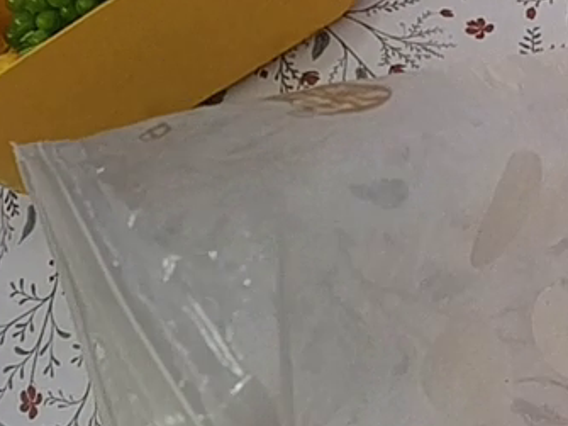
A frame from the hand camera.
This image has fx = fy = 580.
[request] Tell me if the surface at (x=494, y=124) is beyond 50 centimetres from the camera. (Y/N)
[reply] N
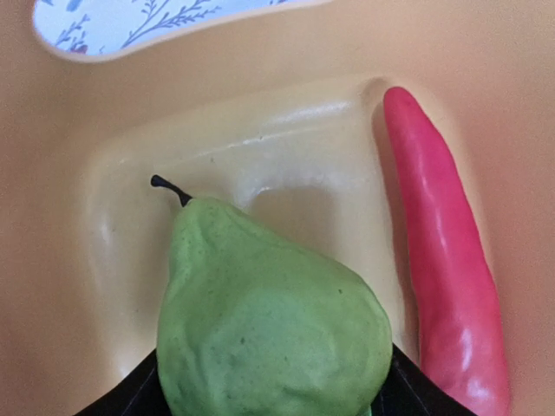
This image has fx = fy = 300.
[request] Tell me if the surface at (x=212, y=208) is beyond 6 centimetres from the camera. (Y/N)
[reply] Y
